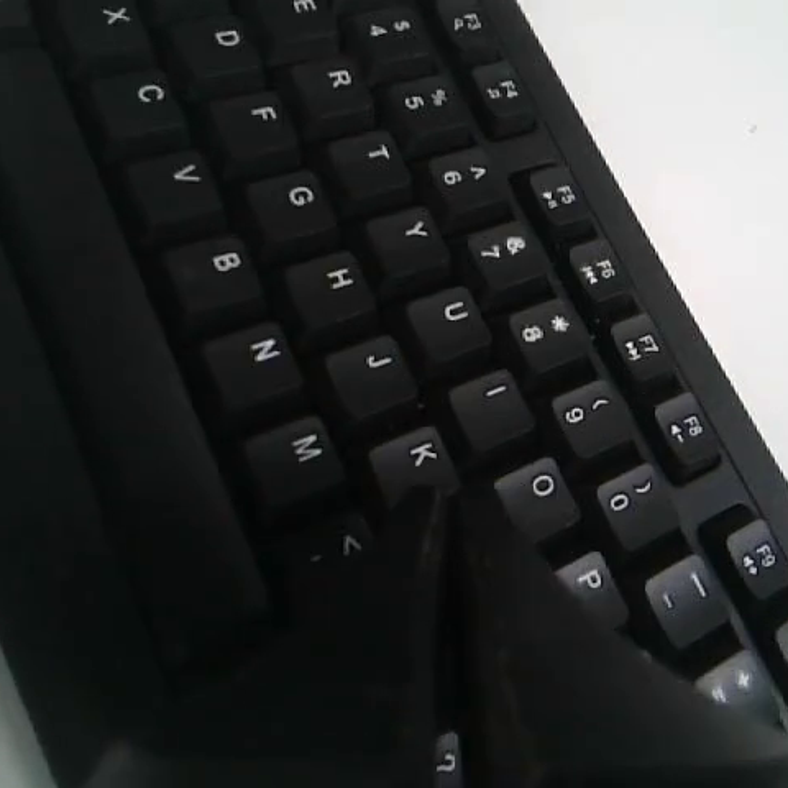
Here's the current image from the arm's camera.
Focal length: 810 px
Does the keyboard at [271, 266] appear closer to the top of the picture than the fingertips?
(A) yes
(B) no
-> (A)
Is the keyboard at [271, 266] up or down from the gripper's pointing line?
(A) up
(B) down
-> (A)
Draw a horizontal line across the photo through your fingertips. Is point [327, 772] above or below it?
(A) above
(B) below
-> (B)
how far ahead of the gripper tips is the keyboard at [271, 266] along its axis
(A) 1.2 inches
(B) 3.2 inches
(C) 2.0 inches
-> (C)
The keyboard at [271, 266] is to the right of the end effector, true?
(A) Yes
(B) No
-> (B)
